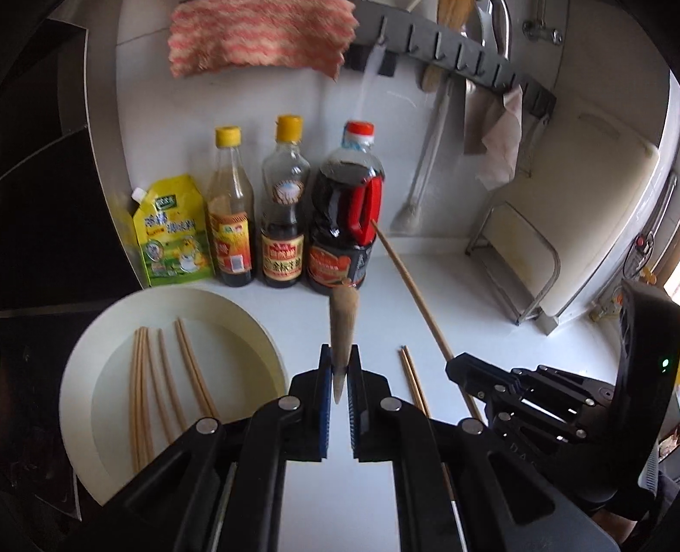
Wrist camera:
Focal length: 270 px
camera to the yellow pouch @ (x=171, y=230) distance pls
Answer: about 35.3 cm
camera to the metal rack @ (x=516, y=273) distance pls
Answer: about 44.3 cm
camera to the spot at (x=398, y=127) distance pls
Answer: about 35.9 cm
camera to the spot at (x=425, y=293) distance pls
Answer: about 46.3 cm
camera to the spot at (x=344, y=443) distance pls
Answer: about 26.4 cm
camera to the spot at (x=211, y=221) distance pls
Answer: about 32.4 cm
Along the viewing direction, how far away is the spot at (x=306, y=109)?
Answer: about 31.1 cm
